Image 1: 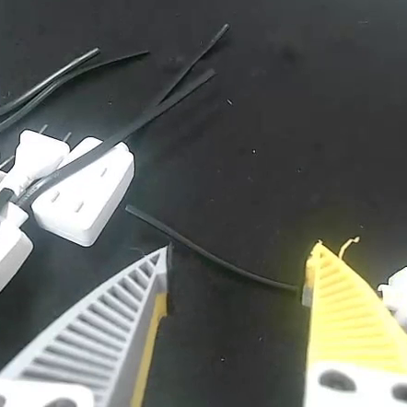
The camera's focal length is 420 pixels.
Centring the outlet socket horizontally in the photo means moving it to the right.
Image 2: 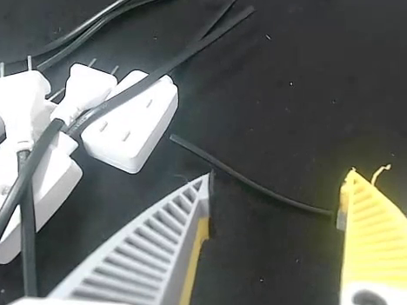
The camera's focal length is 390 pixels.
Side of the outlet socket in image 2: left.
